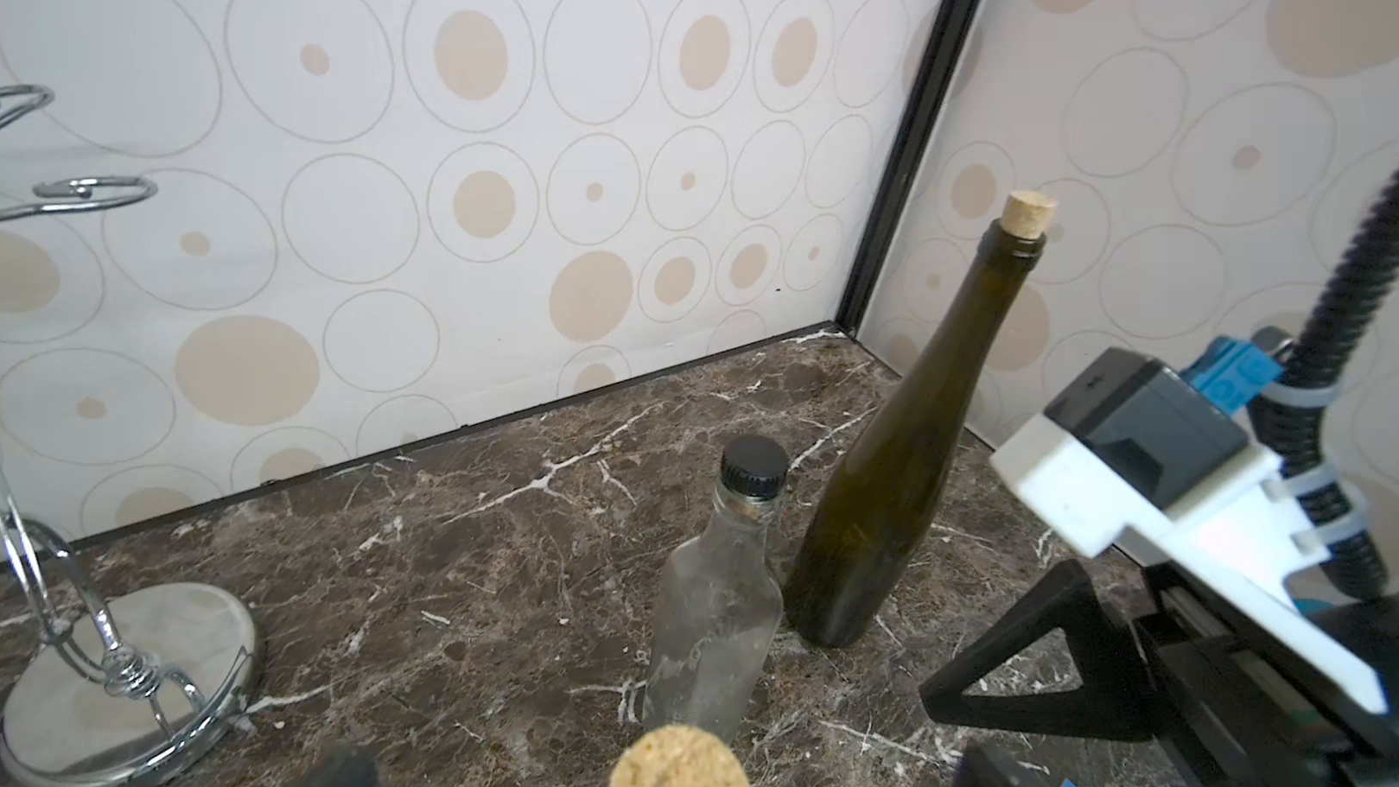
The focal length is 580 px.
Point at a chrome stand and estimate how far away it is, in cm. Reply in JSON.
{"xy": [113, 717], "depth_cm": 37.9}
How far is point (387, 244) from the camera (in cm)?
51.3
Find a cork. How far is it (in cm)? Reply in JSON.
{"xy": [1029, 209], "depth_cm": 27.9}
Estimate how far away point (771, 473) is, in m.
0.240
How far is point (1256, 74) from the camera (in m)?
0.482
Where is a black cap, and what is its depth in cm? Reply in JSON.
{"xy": [753, 458], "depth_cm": 24.5}
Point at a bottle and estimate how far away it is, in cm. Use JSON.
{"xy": [718, 609], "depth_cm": 28.4}
